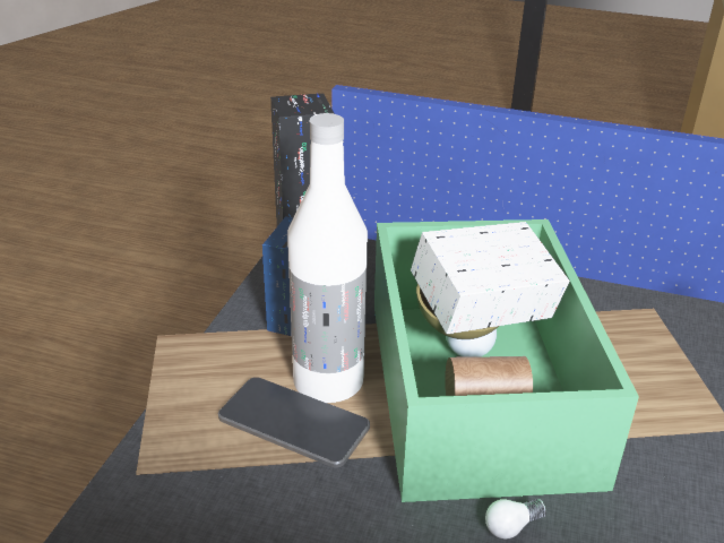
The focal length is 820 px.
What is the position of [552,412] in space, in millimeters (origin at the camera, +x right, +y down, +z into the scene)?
(164, 121, 699)

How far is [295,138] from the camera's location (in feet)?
3.227

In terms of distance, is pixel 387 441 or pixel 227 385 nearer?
pixel 387 441

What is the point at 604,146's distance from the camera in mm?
1196

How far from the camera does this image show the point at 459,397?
0.691m

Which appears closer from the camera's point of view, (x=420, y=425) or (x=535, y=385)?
(x=420, y=425)

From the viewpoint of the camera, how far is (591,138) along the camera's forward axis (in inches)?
47.07

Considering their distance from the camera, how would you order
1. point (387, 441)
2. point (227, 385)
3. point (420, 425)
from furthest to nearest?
point (227, 385) > point (387, 441) > point (420, 425)

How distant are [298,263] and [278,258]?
0.401 ft

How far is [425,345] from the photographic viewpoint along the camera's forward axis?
93.3cm

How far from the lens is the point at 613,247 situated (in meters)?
1.279

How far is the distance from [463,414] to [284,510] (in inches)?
7.43

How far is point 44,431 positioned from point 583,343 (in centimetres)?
151.9

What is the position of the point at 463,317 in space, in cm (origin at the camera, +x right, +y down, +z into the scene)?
(9.9, 4.5, 79.5)

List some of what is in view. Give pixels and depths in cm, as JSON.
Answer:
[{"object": "bulb", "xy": [513, 516], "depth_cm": 70.0}, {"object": "cylinder", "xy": [488, 376], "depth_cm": 73.6}, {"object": "box", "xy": [488, 276], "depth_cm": 79.7}]

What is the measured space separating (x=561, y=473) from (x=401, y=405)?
0.162 metres

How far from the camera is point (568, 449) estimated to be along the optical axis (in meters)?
0.727

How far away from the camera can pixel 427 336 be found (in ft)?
3.105
